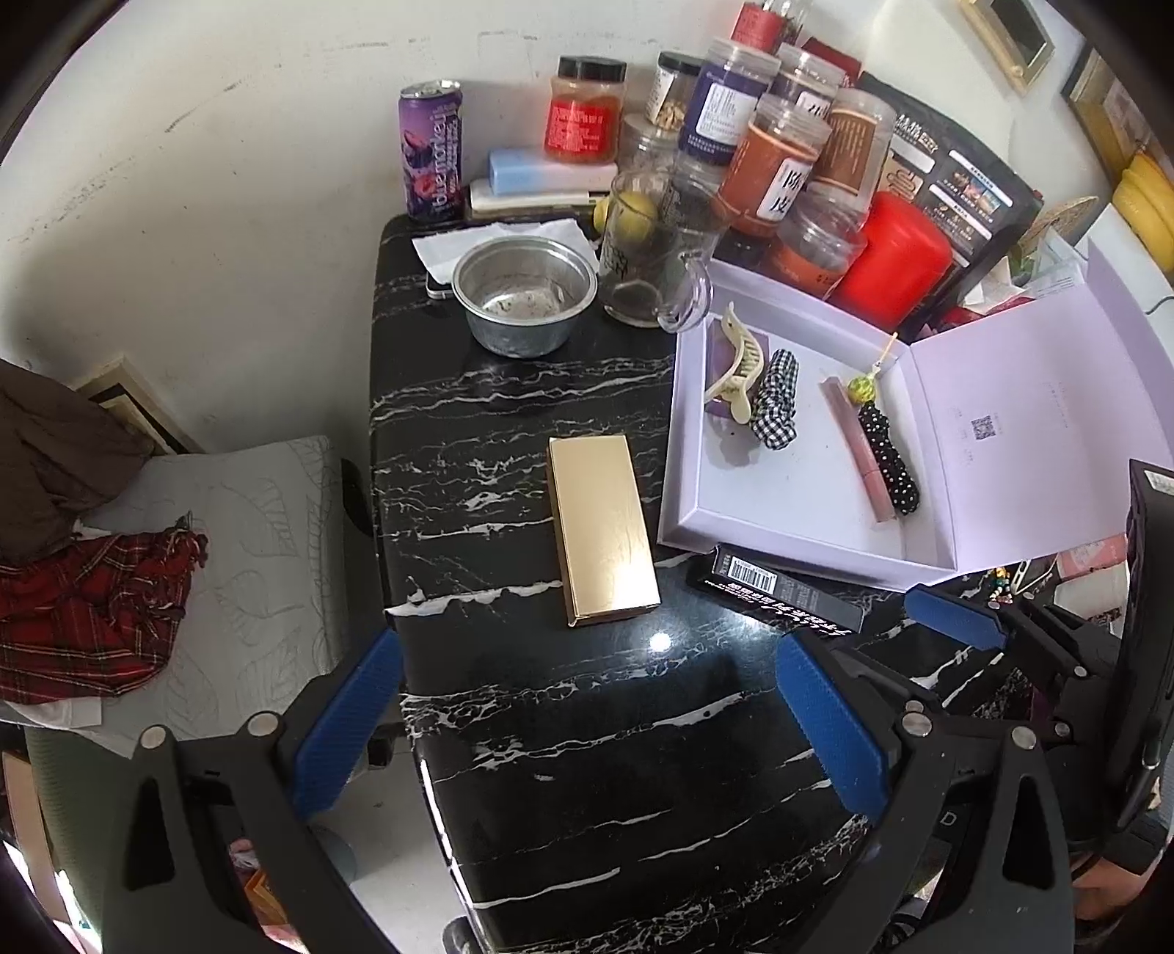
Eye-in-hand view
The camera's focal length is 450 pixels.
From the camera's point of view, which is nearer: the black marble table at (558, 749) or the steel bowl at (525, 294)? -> black marble table
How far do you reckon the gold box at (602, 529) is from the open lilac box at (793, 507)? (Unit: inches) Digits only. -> 6.1
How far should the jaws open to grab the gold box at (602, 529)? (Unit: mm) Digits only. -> 47
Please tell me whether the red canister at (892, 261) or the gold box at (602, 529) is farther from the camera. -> red canister
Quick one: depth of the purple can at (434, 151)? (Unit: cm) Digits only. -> 28.9
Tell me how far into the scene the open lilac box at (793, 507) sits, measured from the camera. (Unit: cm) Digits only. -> 29.8
